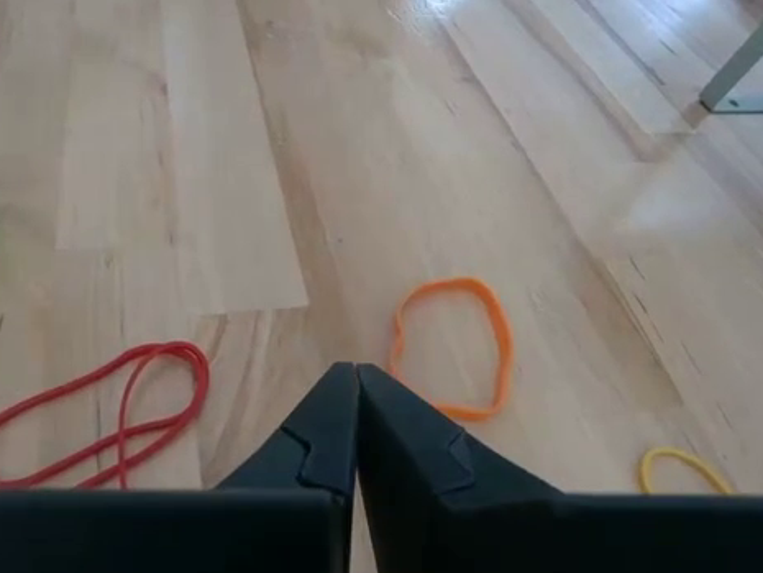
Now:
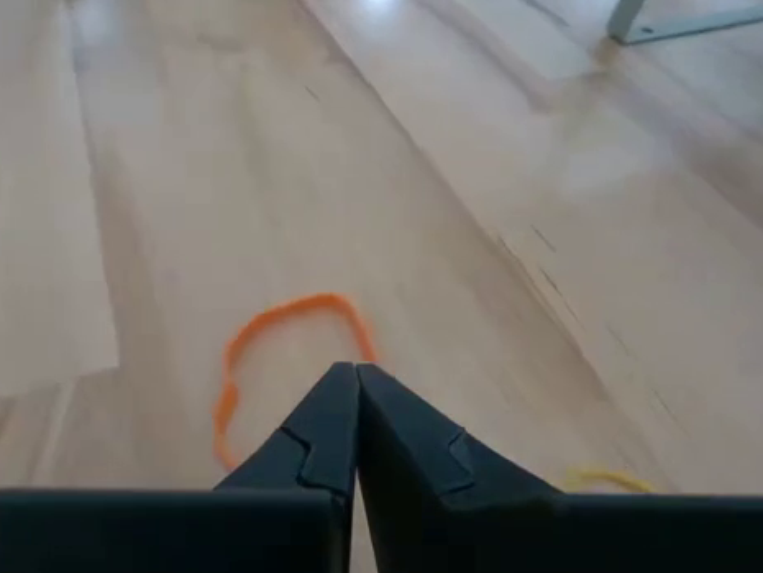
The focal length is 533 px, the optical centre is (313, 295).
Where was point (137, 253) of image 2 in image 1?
[314, 218]
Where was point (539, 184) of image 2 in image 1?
[634, 222]
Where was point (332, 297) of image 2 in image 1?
[475, 283]
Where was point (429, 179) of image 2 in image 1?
[545, 201]
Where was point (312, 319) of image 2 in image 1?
[456, 298]
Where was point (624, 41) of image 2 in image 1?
[712, 109]
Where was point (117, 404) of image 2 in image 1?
[309, 336]
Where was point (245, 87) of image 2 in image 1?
[392, 91]
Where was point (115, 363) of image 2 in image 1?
[306, 302]
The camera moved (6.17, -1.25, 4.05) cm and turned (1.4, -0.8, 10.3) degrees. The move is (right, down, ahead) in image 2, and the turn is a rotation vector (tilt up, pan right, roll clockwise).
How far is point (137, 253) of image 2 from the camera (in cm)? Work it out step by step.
Same point in image 1: (314, 218)
Lens distortion: small
With the camera's turn undone = (314, 218) rotated by (-1.4, 0.8, -10.3) degrees = (309, 232)
Disparity in x = 309 - 137 = 172 px
Pixels from centre = 309 - 313 = -4 px
Depth = (focal length * move right - pixels from centre * move ahead) / disparity = (533 * 6.17 - (-4) * 4.05) / 172 = (3288.61 - (-16.2)) / 172 = 3304.81 / 172 = 19.2 cm
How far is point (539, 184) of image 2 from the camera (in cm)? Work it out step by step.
Same point in image 1: (634, 222)
Lens distortion: small
With the camera's turn undone = (634, 222) rotated by (-1.4, 0.8, -10.3) degrees = (626, 178)
Disparity in x = 626 - 539 = 87 px
Pixels from centre = 626 - 313 = 313 px
Depth = (focal length * move right - pixels from centre * move ahead) / disparity = (533 * 6.17 - 313 * 4.05) / 87 = (3288.61 - 1267.65) / 87 = 2020.96 / 87 = 23.2 cm
